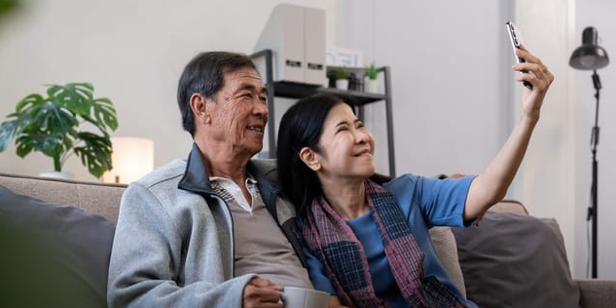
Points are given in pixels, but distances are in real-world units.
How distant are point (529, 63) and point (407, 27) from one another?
3576mm

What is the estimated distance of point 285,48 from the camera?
12.9 feet

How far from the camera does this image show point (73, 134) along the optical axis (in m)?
3.29

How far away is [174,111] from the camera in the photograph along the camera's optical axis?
14.2ft

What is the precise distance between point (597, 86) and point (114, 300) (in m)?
4.16

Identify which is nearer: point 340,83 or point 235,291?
point 235,291

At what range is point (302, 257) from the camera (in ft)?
5.27

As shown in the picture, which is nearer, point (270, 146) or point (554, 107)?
point (270, 146)

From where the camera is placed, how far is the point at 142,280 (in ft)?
4.34

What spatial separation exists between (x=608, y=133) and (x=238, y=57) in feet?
13.1

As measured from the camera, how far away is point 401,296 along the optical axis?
1.66 metres

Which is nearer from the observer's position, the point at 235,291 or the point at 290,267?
the point at 235,291

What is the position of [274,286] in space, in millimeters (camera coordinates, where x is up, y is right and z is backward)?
(-227, -57, -1260)

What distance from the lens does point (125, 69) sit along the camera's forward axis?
4160 millimetres

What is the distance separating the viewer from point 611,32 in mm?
5113

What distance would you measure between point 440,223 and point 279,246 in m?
0.38

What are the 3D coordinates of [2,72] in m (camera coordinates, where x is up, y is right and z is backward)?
(0.43, -1.60, -3.83)

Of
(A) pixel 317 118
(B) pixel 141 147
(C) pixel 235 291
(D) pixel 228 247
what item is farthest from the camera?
(B) pixel 141 147

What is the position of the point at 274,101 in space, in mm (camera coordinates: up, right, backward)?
(327, -208, -4584)

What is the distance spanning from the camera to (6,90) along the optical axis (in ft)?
12.6

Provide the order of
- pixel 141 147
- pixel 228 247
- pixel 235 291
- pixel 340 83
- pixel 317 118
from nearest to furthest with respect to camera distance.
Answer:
pixel 235 291 → pixel 228 247 → pixel 317 118 → pixel 141 147 → pixel 340 83

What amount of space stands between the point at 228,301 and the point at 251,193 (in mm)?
472

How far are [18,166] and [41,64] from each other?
57cm
